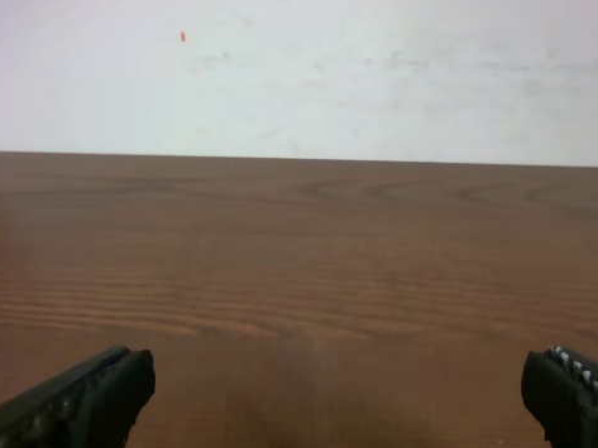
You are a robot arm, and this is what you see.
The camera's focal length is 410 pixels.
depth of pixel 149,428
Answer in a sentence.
The depth of pixel 149,428 is 10.3 in.
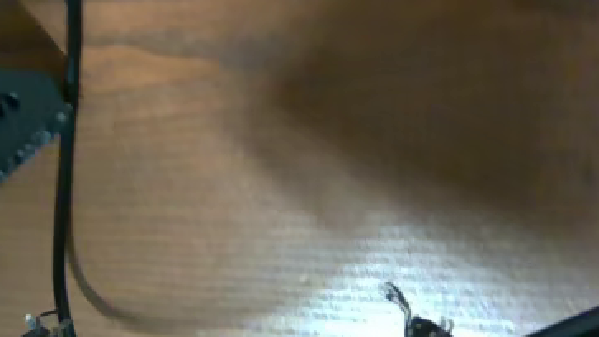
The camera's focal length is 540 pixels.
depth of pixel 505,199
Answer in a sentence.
The depth of pixel 505,199 is 5.7 in.
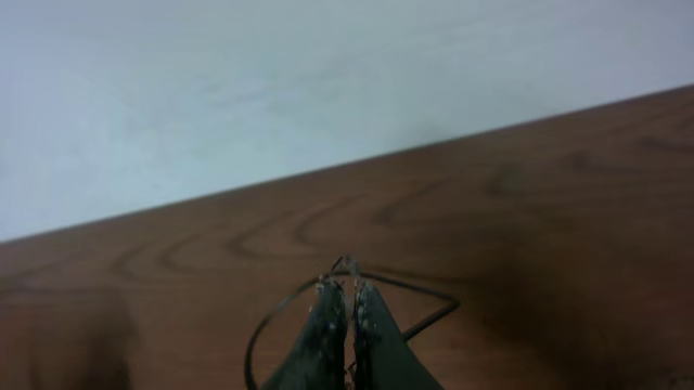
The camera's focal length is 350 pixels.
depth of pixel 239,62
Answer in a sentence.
The depth of pixel 239,62 is 14.7 in.
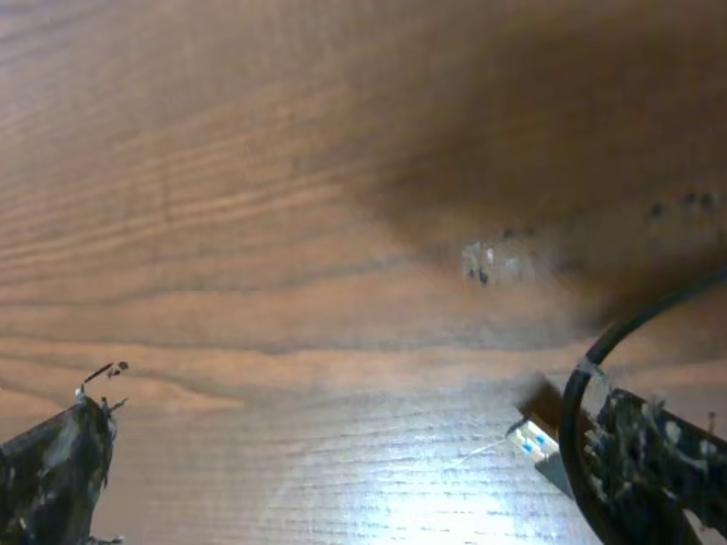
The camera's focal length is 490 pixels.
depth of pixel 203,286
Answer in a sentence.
The depth of pixel 203,286 is 8.2 in.
